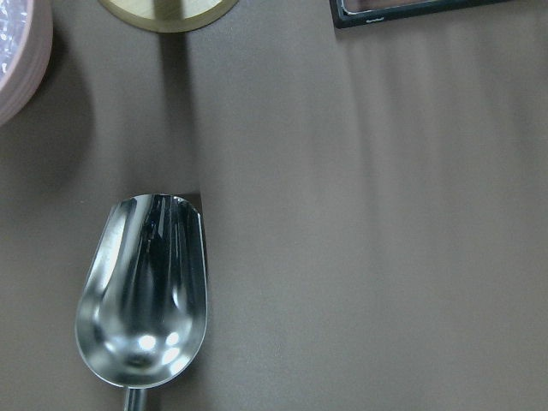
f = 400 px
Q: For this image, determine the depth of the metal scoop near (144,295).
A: 0.305 m.
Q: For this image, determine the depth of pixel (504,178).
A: 0.359 m.
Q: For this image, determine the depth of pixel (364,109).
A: 0.348 m.
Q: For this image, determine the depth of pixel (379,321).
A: 0.351 m.
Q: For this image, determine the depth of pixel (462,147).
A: 0.356 m.
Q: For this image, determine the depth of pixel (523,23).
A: 0.359 m.
